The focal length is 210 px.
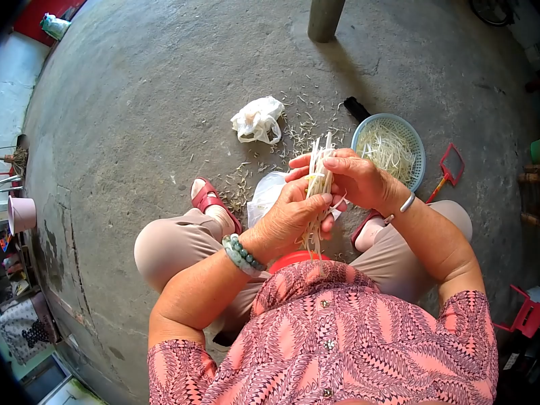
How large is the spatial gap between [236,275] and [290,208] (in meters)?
0.112

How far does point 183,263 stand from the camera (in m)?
0.282

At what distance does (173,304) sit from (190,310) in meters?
0.025

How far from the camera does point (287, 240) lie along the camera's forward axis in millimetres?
252

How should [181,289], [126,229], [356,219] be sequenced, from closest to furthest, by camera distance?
[181,289]
[356,219]
[126,229]

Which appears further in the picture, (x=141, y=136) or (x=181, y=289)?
(x=141, y=136)

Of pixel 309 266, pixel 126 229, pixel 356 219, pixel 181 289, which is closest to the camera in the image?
pixel 181 289

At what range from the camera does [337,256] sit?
71.6 centimetres

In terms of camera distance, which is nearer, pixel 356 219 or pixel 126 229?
pixel 356 219

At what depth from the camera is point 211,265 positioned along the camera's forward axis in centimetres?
25.7

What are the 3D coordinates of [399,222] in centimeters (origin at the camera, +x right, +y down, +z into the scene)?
(19.2, 3.2, 26.5)

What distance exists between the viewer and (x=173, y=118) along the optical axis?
0.744 meters

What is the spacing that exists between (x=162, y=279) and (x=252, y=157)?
1.737 ft

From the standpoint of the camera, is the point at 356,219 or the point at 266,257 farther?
the point at 356,219

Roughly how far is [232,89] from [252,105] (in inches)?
5.23

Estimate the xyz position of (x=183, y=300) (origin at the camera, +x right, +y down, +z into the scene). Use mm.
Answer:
(-117, 131, 239)

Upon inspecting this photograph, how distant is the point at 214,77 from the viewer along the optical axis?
71.1cm

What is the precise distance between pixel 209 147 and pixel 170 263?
547 mm

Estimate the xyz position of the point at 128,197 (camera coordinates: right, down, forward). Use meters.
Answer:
(-0.649, -0.020, 0.790)

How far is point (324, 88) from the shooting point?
678 mm

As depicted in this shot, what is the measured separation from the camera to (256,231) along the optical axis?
0.262 m

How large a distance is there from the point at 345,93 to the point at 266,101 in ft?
0.995

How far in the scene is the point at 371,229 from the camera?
0.614 metres
